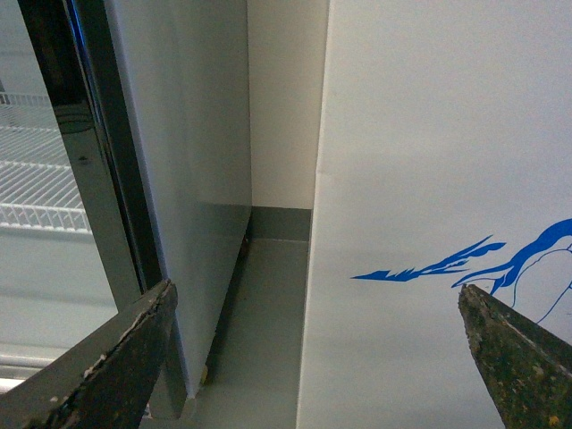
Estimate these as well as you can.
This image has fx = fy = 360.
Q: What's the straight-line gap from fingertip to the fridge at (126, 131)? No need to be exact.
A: roughly 24 centimeters
